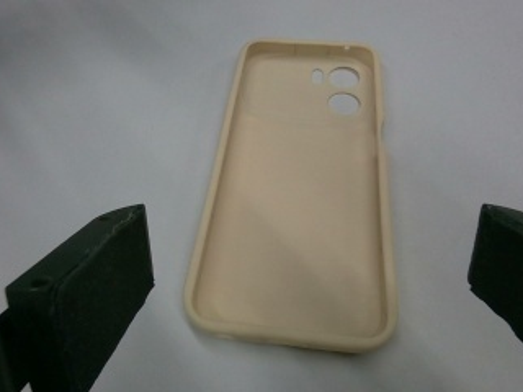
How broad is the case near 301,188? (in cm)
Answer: It's about 8 centimetres across.
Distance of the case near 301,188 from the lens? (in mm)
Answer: 169 millimetres or so.
